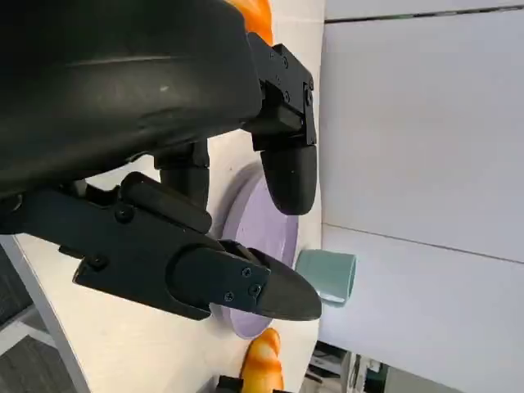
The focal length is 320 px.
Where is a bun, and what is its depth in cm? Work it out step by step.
Location: (264, 363)
Edge pixels: (243, 361), (280, 359)
Apparent size = √((280 - 243)² + (361 - 359)²) = 37 px
Real size ≈ 4.9 cm
Distance from the camera = focal length · real size / apparent size = 320 · 4.9 / 37 = 42.4 cm
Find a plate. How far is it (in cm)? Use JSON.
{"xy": [273, 237], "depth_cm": 44.5}
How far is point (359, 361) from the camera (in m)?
1.572
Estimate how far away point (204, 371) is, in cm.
31.7
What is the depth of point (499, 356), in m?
0.666
